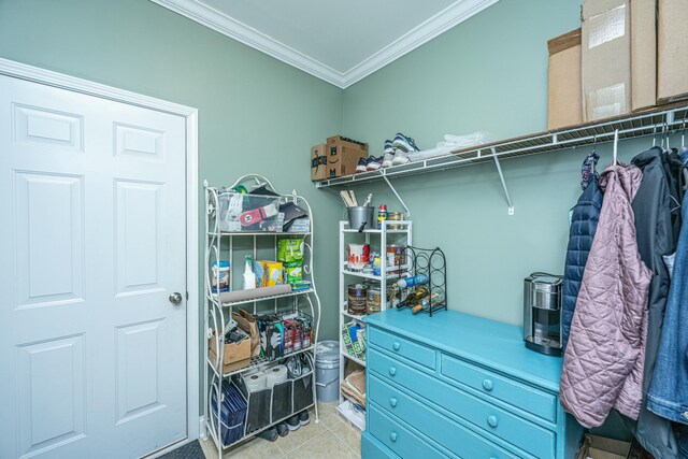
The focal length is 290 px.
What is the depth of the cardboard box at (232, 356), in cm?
174.3
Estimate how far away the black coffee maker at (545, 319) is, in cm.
132.4
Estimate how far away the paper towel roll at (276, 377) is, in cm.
201.0
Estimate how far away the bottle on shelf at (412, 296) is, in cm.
196.2
